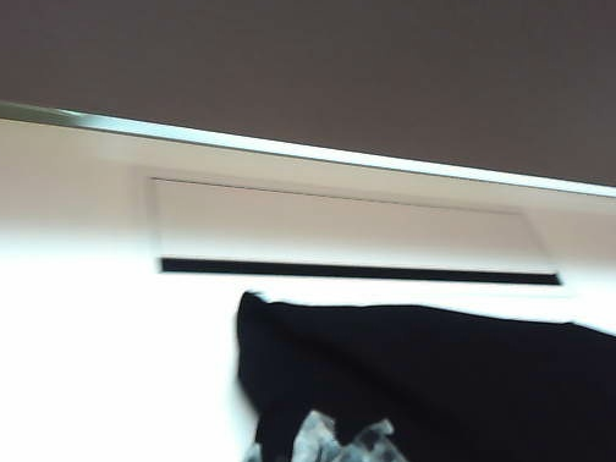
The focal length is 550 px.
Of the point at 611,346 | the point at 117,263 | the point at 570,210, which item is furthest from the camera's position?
the point at 570,210

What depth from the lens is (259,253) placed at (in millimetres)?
415

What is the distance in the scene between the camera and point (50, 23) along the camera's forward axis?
14.88 inches

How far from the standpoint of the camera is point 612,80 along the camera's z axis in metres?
0.501

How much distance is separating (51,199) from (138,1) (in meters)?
0.143

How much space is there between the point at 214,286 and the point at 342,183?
0.584 feet

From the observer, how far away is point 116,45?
398 millimetres

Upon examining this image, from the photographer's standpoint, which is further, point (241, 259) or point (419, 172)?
point (419, 172)

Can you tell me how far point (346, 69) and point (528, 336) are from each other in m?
0.259

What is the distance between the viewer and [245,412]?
12.85 inches

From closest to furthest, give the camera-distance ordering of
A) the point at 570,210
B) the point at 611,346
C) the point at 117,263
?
the point at 117,263 < the point at 611,346 < the point at 570,210

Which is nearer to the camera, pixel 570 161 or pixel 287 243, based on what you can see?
pixel 287 243

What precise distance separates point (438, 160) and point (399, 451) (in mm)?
314

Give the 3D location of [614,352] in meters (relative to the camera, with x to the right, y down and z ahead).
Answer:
(0.262, 0.104, 0.466)

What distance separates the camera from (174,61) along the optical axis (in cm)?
41.5

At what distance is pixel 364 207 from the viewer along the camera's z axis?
49.5 cm

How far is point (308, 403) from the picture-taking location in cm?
33.3

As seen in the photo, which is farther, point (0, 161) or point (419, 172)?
point (419, 172)

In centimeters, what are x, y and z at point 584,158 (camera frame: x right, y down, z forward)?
(29.6, -7.8, 59.3)

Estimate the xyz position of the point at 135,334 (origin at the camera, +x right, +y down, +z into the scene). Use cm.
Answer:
(-10.5, 6.3, 33.7)

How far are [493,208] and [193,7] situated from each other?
34.7cm

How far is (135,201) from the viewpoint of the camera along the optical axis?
0.407m

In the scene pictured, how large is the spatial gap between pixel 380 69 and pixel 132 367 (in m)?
0.292
